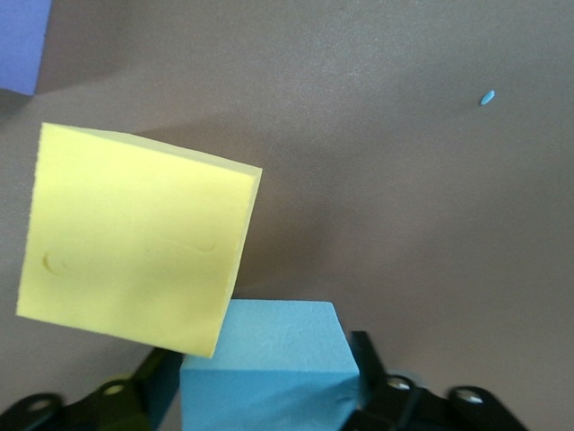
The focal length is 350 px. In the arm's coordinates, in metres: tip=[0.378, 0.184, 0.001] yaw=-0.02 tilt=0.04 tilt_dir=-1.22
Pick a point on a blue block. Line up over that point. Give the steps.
Blue block: pixel (270, 368)
Going straight down, the gripper lands at: (266, 343)
Gap right in the picture ≈ 0.004 m
Gap up in the picture ≈ 0.016 m, after correcting for the viewing angle (in raw pixels, the point is below the landing spot)
Picture right, in the arm's axes = (cos(yaw), sin(yaw)) = (cos(-0.02), sin(-0.02)) = (1.000, -0.020)
Picture up, in the arm's axes = (-sin(yaw), cos(yaw)) = (0.020, 1.000)
Move = gap right * picture right + gap up * picture up = 0.004 * (1.000, -0.020) + 0.016 * (0.020, 1.000) = (0.004, 0.016) m
Goal = tip + move = (0.378, 0.184) + (0.004, 0.016) = (0.382, 0.200) m
Distance to move = sqrt(0.004^2 + 0.016^2) = 0.016 m
Lined up before moving (within 0.02 m)? 0.016 < 0.02, so yes
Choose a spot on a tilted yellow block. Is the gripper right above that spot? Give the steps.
Tilted yellow block: pixel (135, 243)
Going straight down, the gripper lands at: (266, 343)
Gap right in the picture ≈ -0.035 m
Gap up in the picture ≈ 0.061 m
Picture right, in the arm's axes = (cos(yaw), sin(yaw)) = (cos(-0.02), sin(-0.02)) = (1.000, -0.020)
Picture up, in the arm's axes = (-sin(yaw), cos(yaw)) = (0.020, 1.000)
Move = gap right * picture right + gap up * picture up = -0.035 * (1.000, -0.020) + 0.061 * (0.020, 1.000) = (-0.034, 0.062) m
Goal = tip + move = (0.378, 0.184) + (-0.034, 0.062) = (0.344, 0.246) m
Distance to move = sqrt((-0.034)^2 + 0.062^2) = 0.071 m
Lined up (within 0.02 m)? 0.071 >= 0.02, so no
